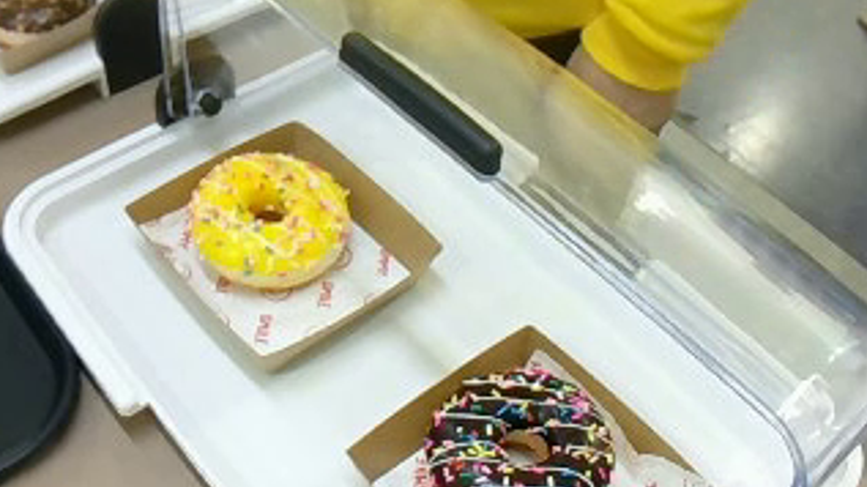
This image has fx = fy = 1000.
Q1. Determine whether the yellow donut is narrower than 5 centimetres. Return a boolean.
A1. False

